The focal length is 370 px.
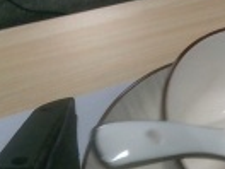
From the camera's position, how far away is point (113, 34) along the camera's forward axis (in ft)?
1.019

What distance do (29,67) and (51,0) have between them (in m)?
1.148

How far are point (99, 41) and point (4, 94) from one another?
87mm

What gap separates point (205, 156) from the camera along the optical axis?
0.439ft

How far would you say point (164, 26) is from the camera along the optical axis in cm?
32.1

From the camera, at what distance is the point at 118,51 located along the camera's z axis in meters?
0.299

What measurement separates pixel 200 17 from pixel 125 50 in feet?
0.266

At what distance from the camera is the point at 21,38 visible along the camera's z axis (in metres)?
0.304

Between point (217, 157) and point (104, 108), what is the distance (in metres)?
0.104

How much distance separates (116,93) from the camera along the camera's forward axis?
0.790 feet

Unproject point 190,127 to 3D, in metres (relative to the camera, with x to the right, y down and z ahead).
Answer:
(0.030, 0.016, 0.139)

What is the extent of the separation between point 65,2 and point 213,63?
1.255m

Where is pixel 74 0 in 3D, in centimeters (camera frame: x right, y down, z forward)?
(-13.8, -30.8, 139.1)

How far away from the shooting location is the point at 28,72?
281mm

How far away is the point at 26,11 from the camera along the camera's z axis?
134.8 cm

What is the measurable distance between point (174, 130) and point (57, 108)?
5.2 centimetres

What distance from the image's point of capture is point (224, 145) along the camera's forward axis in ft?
0.472

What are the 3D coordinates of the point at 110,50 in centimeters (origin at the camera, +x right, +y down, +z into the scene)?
(-0.1, -2.7, 29.9)
